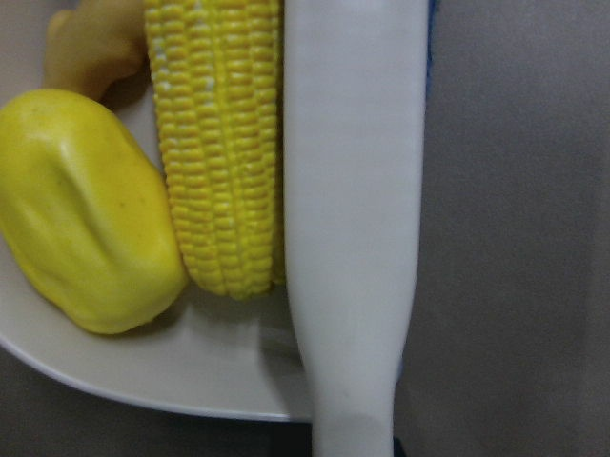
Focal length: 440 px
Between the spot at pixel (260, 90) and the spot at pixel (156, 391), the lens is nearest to the spot at pixel (260, 90).
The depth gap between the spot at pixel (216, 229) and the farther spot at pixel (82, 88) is 3cm.
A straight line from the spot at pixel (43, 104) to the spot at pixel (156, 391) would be 11cm long.
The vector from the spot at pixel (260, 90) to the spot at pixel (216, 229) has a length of 5cm.
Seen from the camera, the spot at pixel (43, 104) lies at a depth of 15cm.
